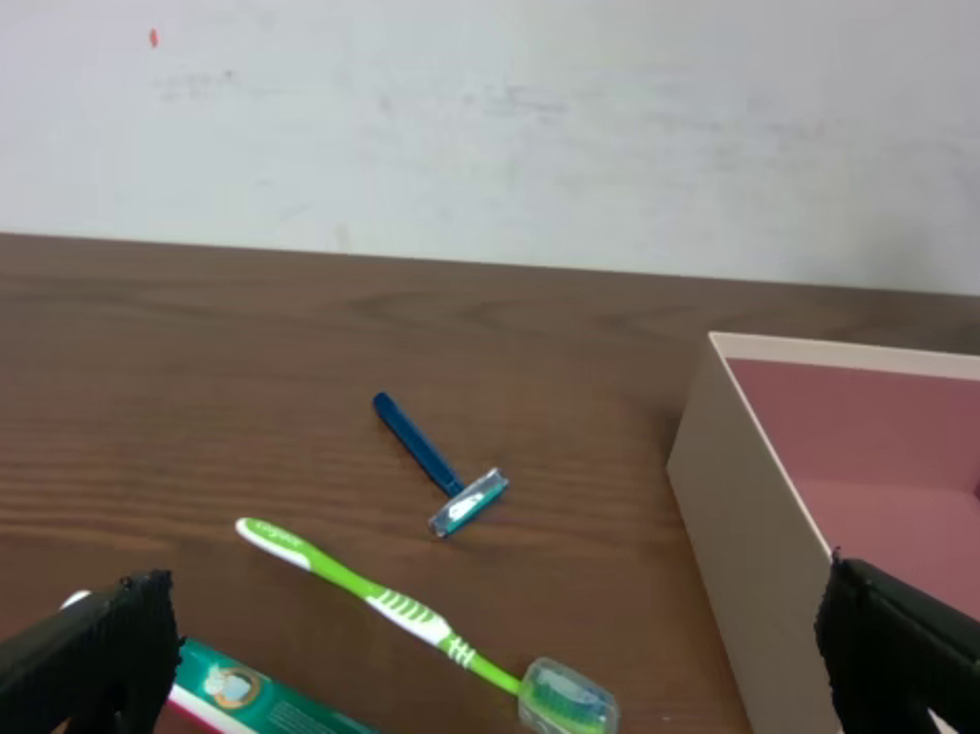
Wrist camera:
Is the green-and-white toothbrush less than 0.08 m away from the gripper tips or not? -> No
Is the blue ribbed handle less than 0.7 m away from the gripper tips or not? -> Yes
